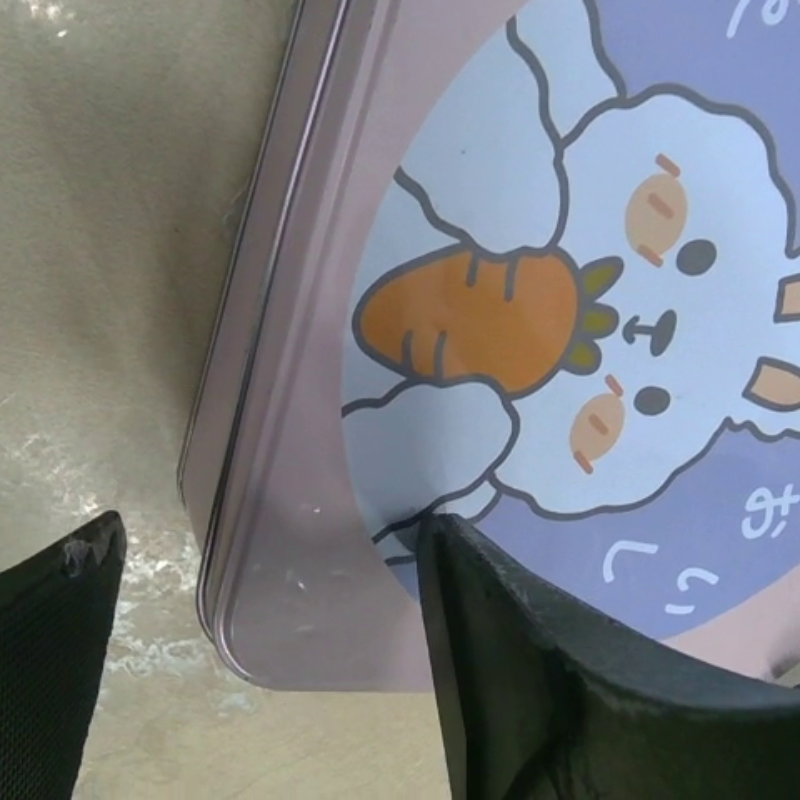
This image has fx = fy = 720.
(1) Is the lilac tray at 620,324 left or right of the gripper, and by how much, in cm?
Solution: It comes to 7.0cm to the right.
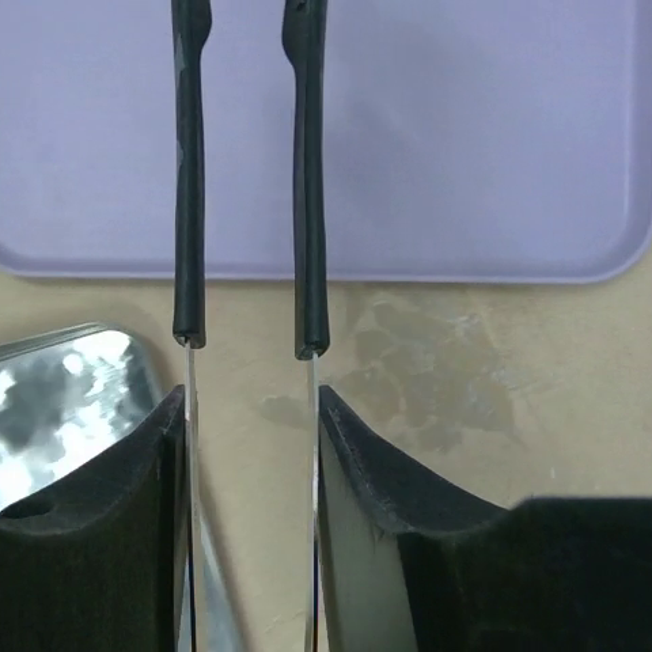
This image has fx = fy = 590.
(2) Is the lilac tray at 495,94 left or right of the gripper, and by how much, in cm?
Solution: It comes to 10.7cm to the right.
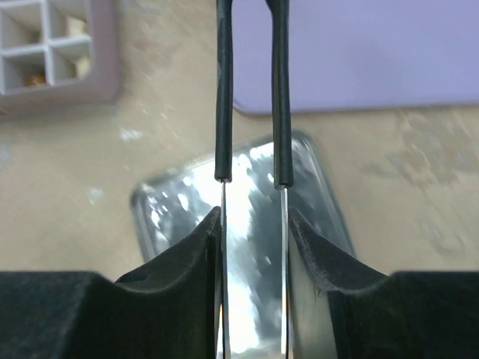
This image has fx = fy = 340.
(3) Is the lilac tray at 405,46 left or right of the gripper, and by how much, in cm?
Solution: It comes to 15.0cm to the right.
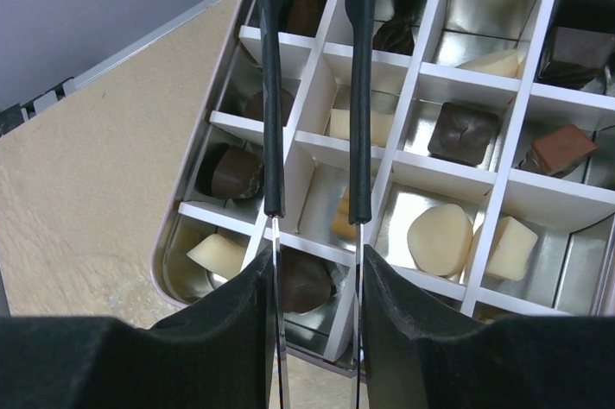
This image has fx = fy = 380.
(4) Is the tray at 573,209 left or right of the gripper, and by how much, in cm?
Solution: It comes to 10.4cm to the right.
